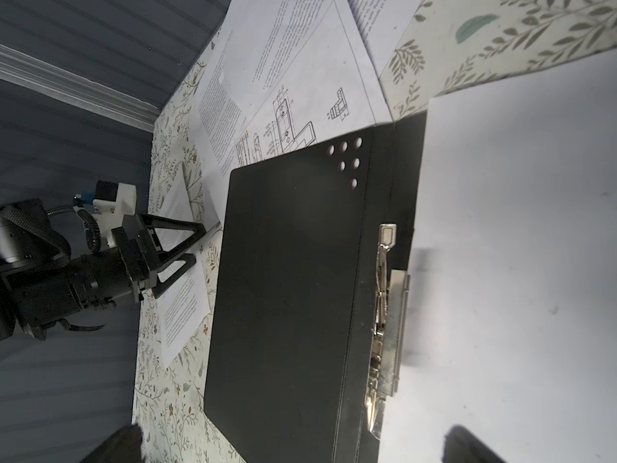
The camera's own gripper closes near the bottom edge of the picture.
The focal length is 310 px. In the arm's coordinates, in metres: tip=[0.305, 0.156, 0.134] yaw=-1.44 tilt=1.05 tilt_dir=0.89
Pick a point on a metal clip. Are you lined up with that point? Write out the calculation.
Metal clip: pixel (393, 289)
Spot straight below the gripper: (458, 396)
Offset right in the picture ≈ -0.022 m
Offset up in the picture ≈ 0.056 m
Picture right, in the arm's axes = (cos(yaw), sin(yaw)) = (cos(-1.44), sin(-1.44)) = (0.130, -0.991)
Picture up, in the arm's axes = (-sin(yaw), cos(yaw)) = (0.991, 0.130)
Move = offset right × picture right + offset up × picture up = -0.022 × (0.130, -0.991) + 0.056 × (0.991, 0.130) = (0.053, 0.029) m
Goal = tip + move = (0.305, 0.156) + (0.053, 0.029) = (0.358, 0.185) m
Length of the move = √(0.053² + 0.029²) = 0.060 m
Lined up (within 0.02 m)? 0.060 ≥ 0.02, so no
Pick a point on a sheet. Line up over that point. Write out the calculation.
Sheet: pixel (576, 344)
Spot straight below the gripper: (458, 396)
Offset right in the picture ≈ 0.053 m
Offset up in the picture ≈ 0.026 m
Picture right, in the arm's axes = (cos(yaw), sin(yaw)) = (cos(-1.44), sin(-1.44)) = (0.130, -0.991)
Picture up, in the arm's axes = (-sin(yaw), cos(yaw)) = (0.991, 0.130)
Move = offset right × picture right + offset up × picture up = 0.053 × (0.130, -0.991) + 0.026 × (0.991, 0.130) = (0.033, -0.049) m
Goal = tip + move = (0.305, 0.156) + (0.033, -0.049) = (0.338, 0.107) m
Length of the move = √(0.033² + (-0.049)²) = 0.059 m
Lined up before the move (within 0.02 m)? 0.059 ≥ 0.02, so no
